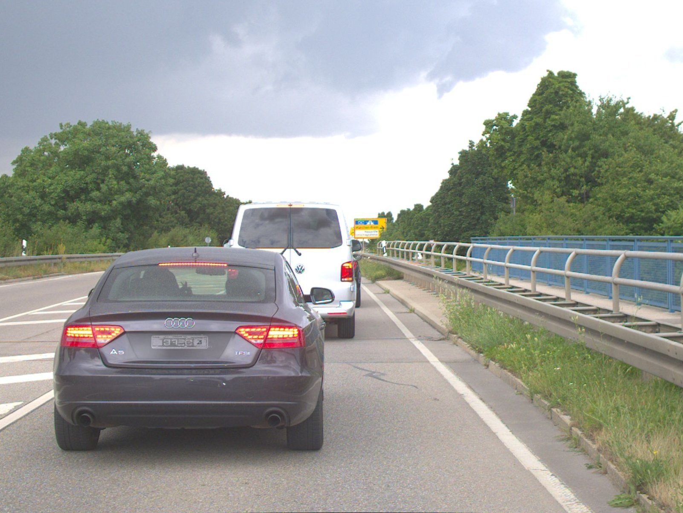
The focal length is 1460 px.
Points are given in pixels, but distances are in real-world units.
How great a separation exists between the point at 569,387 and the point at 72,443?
4.18 metres

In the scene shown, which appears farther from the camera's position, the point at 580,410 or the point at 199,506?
the point at 580,410

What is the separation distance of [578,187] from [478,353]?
3511 centimetres

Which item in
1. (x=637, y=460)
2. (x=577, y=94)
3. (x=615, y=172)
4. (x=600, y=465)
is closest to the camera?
(x=637, y=460)

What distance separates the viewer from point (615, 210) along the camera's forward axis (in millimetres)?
49133

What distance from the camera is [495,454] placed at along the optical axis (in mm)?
10090

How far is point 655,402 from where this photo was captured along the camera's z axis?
418 inches

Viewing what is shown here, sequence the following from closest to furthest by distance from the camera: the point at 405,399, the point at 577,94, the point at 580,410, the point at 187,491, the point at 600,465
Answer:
the point at 187,491, the point at 600,465, the point at 580,410, the point at 405,399, the point at 577,94

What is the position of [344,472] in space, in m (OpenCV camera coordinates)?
(0.02, 1.35, 9.23)

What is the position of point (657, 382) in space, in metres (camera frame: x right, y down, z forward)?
(2.63, 1.05, 12.20)

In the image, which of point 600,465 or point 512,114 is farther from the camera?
point 512,114

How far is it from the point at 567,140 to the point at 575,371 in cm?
4145

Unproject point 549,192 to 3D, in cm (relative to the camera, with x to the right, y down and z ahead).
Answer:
(752, -232, 5295)

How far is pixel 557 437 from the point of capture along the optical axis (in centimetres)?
1093

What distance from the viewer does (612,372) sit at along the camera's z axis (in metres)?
12.0

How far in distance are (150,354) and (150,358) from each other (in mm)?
64

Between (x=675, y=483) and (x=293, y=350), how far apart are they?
2581 mm

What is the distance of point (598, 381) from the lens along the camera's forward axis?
11709 mm

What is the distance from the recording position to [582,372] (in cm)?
1212

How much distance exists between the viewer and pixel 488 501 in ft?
27.3

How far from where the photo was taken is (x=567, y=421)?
11391mm

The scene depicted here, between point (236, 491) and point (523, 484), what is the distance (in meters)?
1.75

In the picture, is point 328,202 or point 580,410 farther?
point 328,202
